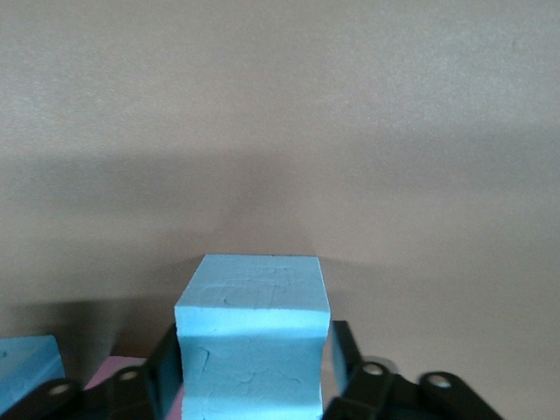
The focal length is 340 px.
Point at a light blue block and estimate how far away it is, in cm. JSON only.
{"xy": [254, 312], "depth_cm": 13.2}
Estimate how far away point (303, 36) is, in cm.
16.1
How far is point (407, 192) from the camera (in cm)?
17.7
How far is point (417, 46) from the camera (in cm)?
16.1
